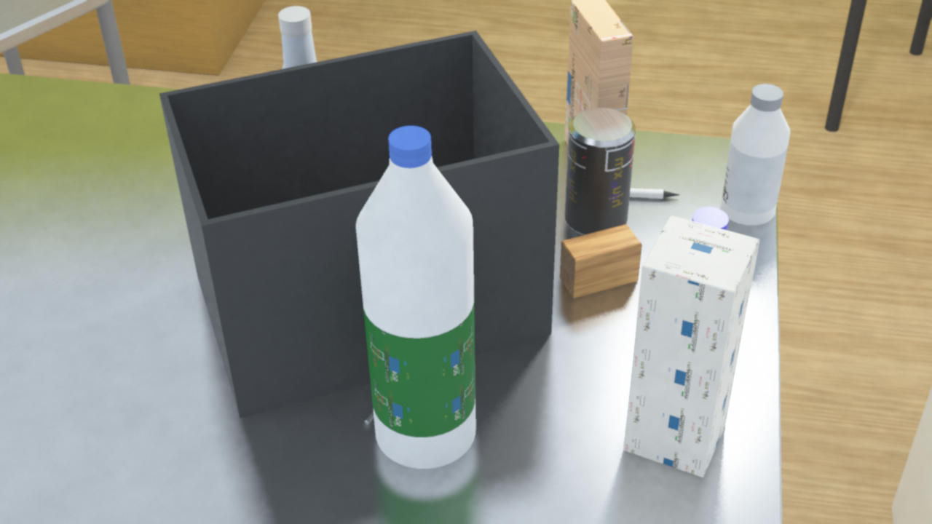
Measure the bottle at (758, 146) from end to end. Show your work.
Actual size ~ 15.1 cm
Opposite edges: (746, 224), (768, 84)
Apparent size = sqrt((768 - 746)**2 + (224 - 84)**2) = 142 px
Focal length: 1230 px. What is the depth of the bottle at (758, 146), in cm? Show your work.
Depth = focal length * actual size / apparent size = 1230 * 15.1 / 142 = 130.8 cm
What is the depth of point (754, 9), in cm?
286.5
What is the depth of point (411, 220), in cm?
89.0
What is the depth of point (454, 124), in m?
1.22
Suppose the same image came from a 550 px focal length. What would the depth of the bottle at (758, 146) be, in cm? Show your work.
Depth = focal length * actual size / apparent size = 550 * 15.1 / 142 = 58.5 cm
